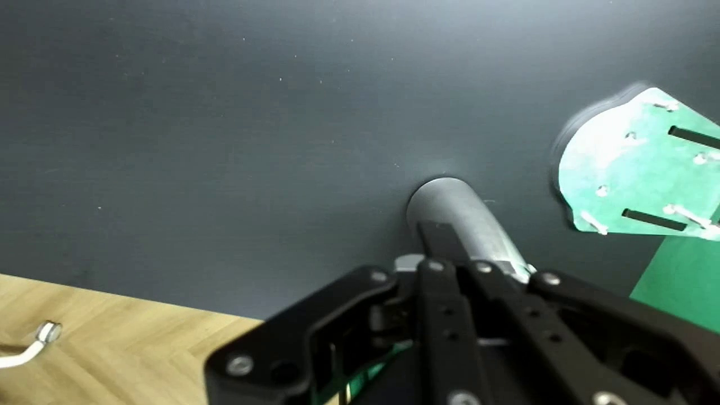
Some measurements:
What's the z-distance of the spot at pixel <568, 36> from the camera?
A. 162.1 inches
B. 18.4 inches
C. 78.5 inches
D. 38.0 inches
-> B
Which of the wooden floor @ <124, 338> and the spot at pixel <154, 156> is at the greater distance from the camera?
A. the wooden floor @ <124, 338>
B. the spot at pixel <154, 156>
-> A
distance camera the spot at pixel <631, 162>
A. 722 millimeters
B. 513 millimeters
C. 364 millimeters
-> B
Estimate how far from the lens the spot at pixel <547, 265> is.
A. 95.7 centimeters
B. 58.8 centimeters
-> B
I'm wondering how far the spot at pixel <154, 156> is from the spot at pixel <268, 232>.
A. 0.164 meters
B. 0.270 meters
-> A
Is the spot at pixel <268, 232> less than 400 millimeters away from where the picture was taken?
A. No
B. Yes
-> A
